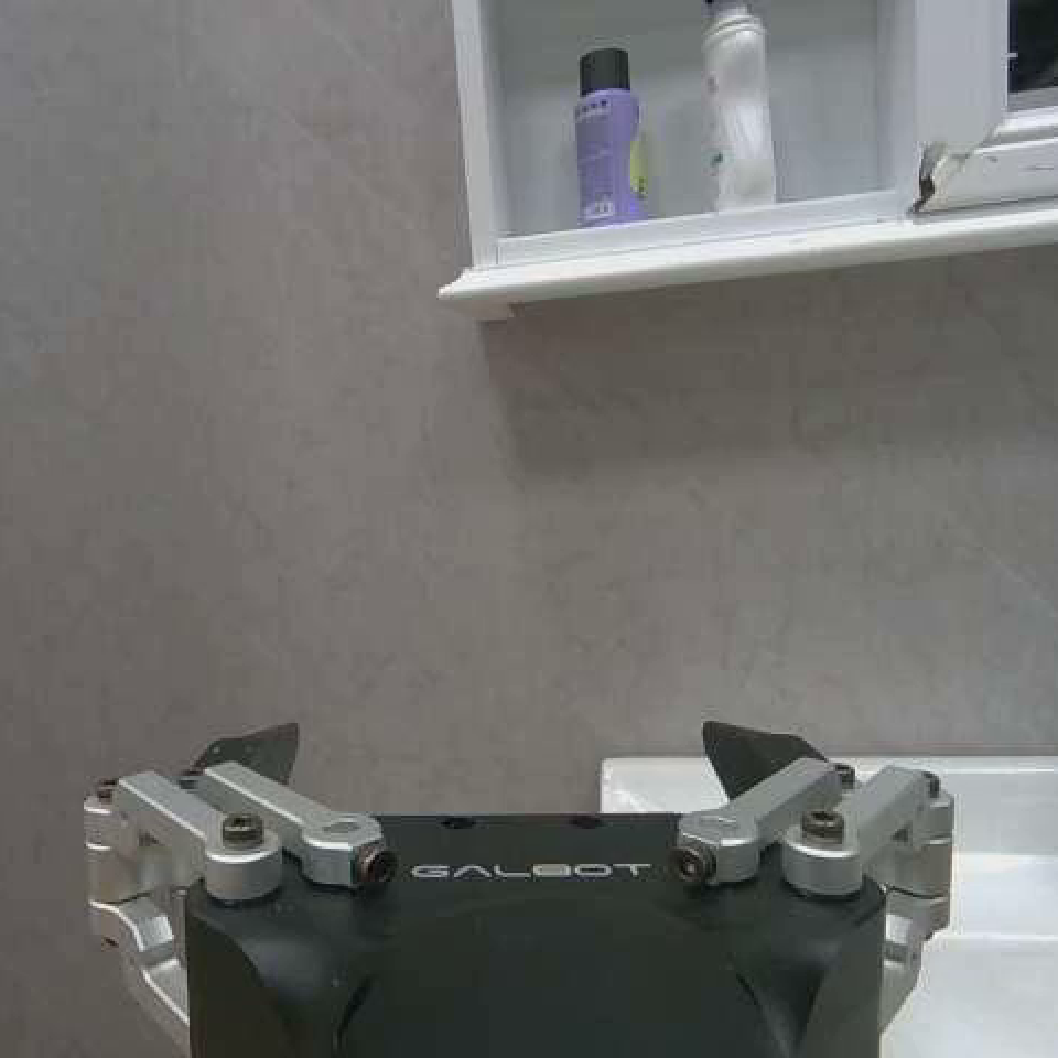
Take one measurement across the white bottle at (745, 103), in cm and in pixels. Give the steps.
Real size ≈ 3.7 cm
Edge pixels: (708, 106), (767, 102)
Size in pixels = √((767 − 708)² + (106 − 102)²) = 59 px
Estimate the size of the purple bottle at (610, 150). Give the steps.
Real size ≈ 11.7 cm
Edge pixels: (608, 49), (613, 223)
Size in pixels = √((613 − 608)² + (223 − 49)²) = 174 px
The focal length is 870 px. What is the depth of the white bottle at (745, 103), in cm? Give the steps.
Distance = focal length × real size / size in pixels = 870 × 3.7 / 59 = 54.6 cm
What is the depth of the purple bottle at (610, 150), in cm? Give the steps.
Distance = focal length × real size / size in pixels = 870 × 11.7 / 174 = 58.5 cm
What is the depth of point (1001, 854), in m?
0.63
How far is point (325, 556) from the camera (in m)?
0.75
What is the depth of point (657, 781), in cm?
68.5
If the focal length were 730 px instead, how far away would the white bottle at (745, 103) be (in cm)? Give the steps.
Distance = focal length × real size / size in pixels = 730 × 3.7 / 59 = 45.8 cm
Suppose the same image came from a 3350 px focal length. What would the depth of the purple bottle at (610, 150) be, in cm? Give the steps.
Distance = focal length × real size / size in pixels = 3350 × 11.7 / 174 = 225.3 cm
